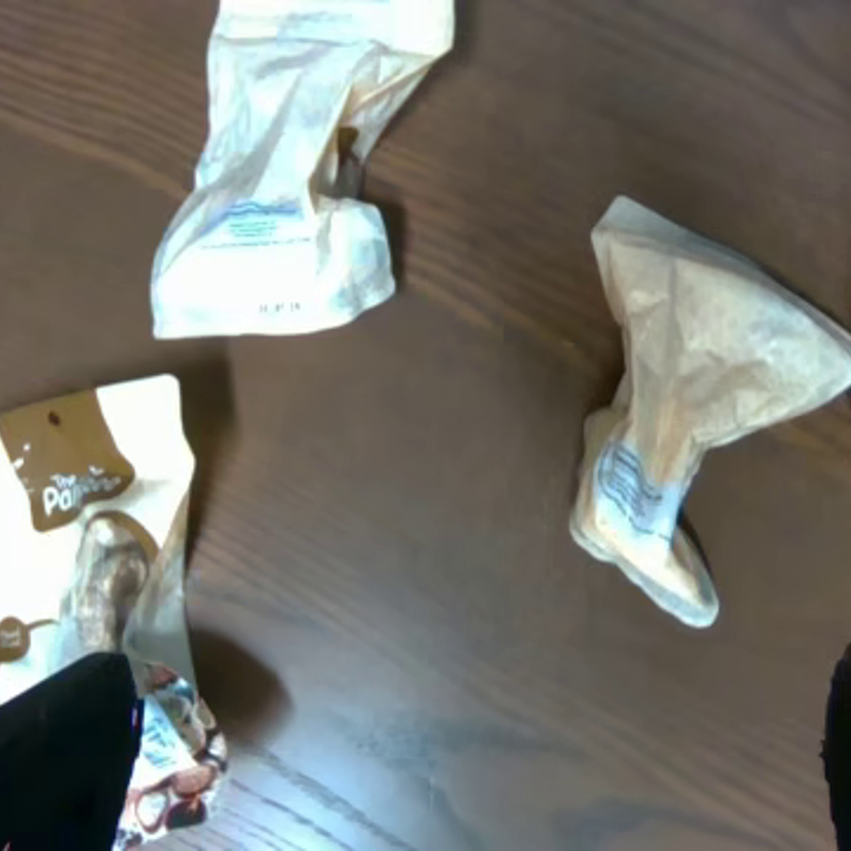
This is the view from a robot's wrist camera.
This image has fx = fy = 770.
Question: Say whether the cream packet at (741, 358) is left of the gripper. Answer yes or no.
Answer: No.

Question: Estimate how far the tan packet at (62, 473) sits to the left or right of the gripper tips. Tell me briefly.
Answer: Maybe 190 mm left.

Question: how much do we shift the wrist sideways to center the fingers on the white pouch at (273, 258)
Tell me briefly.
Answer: Close to 79 mm left.

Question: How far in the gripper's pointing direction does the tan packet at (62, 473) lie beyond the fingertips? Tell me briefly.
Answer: Estimated 269 mm.

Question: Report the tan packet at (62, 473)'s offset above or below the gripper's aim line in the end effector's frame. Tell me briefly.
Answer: You'd move 122 mm down.

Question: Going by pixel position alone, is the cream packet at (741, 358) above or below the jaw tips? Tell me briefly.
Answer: In the camera image, the cream packet at (741, 358) is above the jaw tips.

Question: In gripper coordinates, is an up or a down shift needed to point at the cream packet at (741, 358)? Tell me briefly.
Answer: It's down.

